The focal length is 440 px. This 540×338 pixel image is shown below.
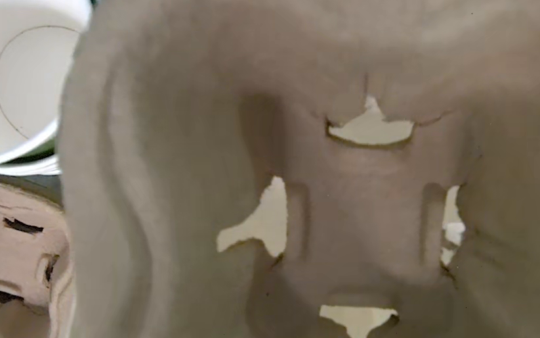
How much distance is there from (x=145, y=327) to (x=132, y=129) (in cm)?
3.1

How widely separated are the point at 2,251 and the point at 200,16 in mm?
302

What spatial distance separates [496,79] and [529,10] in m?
0.017

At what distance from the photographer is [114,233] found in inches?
2.90

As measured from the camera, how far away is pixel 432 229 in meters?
0.104

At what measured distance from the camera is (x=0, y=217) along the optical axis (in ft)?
1.034

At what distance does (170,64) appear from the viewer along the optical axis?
0.076 m

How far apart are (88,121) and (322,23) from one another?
36 mm

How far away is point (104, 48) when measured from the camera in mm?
68

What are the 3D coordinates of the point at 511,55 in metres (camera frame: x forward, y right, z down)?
(0.070, 0.039, -0.017)

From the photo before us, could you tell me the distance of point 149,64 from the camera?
0.239 ft

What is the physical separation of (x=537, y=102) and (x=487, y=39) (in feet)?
0.060

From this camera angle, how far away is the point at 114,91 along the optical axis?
0.070 m

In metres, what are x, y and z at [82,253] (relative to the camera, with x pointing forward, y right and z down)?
(0.074, -0.028, 0.013)

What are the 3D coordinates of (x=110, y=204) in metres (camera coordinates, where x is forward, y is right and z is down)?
(0.073, -0.024, 0.006)

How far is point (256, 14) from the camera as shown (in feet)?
0.237

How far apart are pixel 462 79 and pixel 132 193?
2.33 inches

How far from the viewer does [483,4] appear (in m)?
0.062
